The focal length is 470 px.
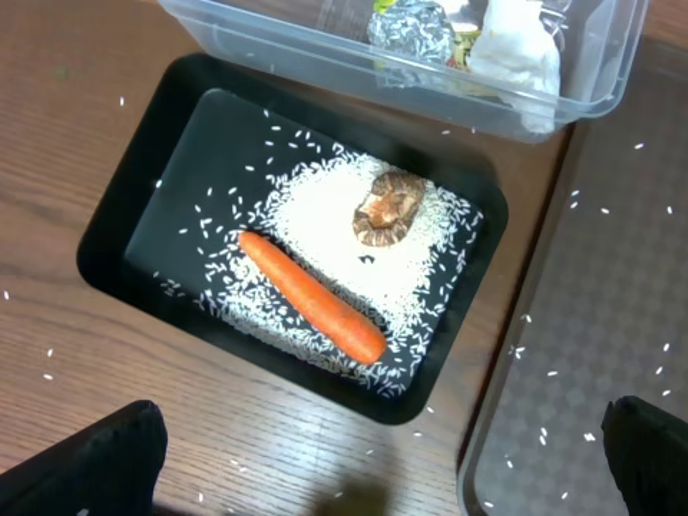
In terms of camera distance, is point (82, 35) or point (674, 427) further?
point (82, 35)

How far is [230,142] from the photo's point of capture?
14.99 inches

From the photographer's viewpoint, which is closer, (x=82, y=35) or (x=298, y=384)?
(x=298, y=384)

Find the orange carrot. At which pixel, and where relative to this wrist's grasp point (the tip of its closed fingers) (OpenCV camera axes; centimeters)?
(311, 298), offset (-3.1, -0.4, 25.1)

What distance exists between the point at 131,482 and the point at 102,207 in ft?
1.042

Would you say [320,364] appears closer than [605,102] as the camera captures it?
No

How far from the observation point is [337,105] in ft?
1.235

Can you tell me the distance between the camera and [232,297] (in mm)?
371

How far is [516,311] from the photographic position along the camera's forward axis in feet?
1.150

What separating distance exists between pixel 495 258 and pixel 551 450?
0.502 feet

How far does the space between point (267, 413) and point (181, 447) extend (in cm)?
7.2

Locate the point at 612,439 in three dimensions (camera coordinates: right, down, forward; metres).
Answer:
(0.054, 0.037, 0.088)

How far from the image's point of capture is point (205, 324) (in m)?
0.372

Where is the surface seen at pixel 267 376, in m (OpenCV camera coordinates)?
(-0.059, 0.092, 0.367)

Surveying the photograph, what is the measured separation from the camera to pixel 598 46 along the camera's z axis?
301 millimetres

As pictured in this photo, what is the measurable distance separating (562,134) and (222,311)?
0.303m

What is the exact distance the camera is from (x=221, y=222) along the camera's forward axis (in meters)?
0.376

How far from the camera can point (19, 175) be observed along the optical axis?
399 mm
